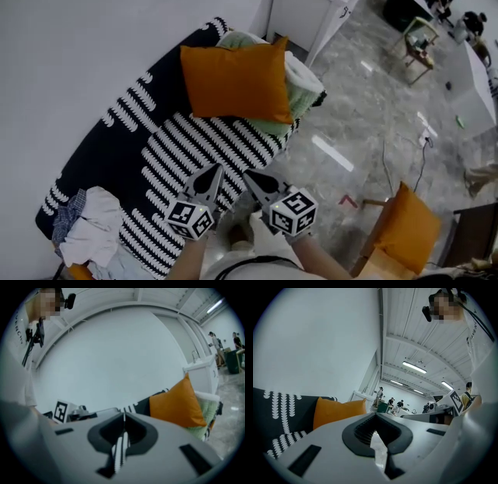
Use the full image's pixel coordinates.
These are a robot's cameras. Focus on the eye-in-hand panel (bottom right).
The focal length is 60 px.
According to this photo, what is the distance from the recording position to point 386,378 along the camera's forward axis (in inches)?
178.33

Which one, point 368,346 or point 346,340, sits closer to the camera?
point 346,340

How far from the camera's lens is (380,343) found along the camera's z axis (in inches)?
73.95

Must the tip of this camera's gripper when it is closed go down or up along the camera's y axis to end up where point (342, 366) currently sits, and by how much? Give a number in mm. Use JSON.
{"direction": "up", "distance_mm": 303}

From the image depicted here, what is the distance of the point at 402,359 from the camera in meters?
2.43

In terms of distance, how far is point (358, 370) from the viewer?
119.5 cm

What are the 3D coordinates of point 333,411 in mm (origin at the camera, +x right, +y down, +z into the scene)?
(-327, 210, 380)

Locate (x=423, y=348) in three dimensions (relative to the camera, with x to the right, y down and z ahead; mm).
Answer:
(1532, -1148, 1297)

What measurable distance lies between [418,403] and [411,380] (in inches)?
88.72

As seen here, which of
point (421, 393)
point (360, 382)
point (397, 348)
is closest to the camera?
point (360, 382)

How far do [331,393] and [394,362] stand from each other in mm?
3127

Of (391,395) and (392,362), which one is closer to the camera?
(392,362)

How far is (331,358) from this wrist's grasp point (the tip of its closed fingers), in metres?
0.70

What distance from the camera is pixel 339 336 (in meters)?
0.46

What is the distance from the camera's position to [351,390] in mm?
1171

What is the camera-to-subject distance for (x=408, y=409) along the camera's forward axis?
416.6 centimetres

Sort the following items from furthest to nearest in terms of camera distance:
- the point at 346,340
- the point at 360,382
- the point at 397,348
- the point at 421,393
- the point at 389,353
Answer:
the point at 421,393 → the point at 389,353 → the point at 397,348 → the point at 360,382 → the point at 346,340

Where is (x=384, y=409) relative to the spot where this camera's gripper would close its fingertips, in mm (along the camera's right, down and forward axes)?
(499, 1201, 2698)

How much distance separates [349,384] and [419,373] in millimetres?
3633

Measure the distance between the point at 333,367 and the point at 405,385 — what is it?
4658mm

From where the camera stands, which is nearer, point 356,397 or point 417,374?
point 356,397

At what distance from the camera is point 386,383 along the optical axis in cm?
457.7

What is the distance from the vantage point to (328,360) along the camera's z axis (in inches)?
18.98

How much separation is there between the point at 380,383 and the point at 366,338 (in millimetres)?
3783

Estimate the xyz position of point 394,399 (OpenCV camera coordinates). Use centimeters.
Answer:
(153.5, 120.1, 434.4)

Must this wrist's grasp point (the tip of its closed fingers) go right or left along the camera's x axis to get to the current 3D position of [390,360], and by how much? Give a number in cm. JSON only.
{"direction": "right", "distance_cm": 84.6}

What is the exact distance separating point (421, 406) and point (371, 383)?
4.83 m
